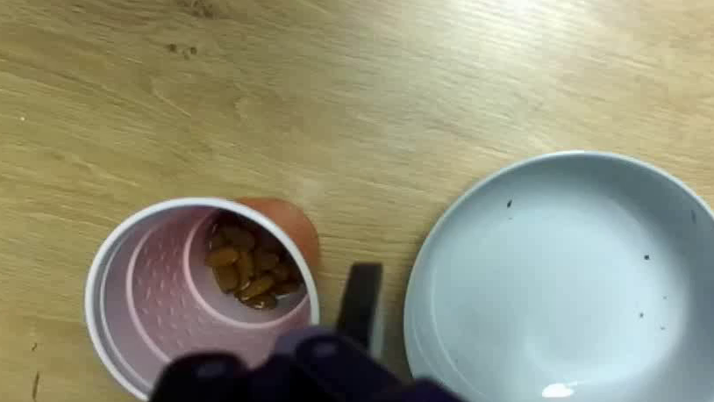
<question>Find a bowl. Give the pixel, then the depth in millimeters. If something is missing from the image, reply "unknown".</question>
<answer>(547,283), 378 mm</answer>
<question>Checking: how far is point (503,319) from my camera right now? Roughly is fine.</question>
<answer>About 380 mm from the camera.</answer>
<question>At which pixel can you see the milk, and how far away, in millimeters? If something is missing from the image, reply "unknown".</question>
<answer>unknown</answer>
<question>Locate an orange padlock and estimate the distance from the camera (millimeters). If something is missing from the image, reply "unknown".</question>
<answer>unknown</answer>
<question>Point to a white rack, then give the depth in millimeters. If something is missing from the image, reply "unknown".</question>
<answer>unknown</answer>
